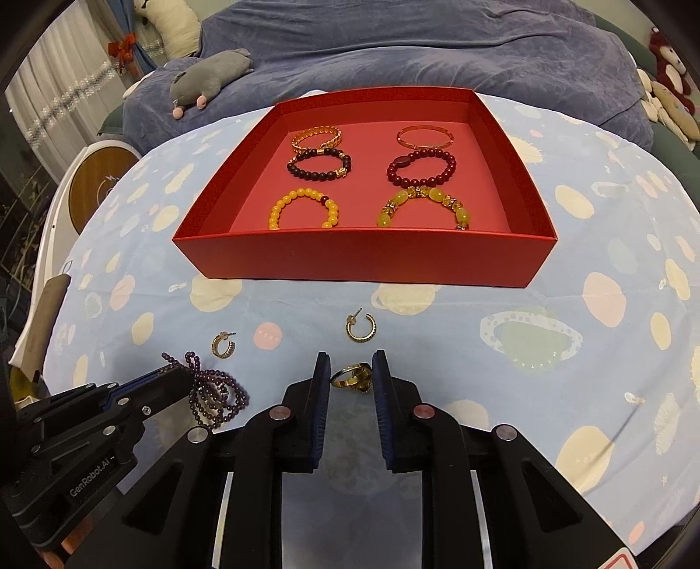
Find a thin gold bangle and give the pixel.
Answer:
[425,136]

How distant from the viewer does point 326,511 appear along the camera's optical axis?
0.356 ft

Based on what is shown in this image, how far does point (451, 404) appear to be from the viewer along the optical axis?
12.8cm

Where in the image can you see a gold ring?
[350, 377]

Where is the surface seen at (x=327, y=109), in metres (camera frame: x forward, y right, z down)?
(0.277, -0.029, -0.228)

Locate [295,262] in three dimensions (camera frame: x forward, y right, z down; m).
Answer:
(0.163, -0.034, -0.020)

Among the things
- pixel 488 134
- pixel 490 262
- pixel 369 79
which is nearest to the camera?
pixel 490 262

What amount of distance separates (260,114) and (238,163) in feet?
0.867

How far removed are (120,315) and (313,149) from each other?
0.899 ft

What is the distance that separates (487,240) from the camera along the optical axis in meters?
0.121

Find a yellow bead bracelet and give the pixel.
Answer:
(303, 215)

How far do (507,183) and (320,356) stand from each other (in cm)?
18.4

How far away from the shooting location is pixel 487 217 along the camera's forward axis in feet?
0.602

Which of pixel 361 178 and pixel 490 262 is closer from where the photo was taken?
pixel 490 262

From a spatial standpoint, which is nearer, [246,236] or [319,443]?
[319,443]

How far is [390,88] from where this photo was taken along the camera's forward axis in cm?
24.5

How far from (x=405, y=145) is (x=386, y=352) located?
0.213m

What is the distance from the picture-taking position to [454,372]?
13.6 centimetres

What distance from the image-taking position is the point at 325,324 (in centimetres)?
16.5

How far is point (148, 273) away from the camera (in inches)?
8.87
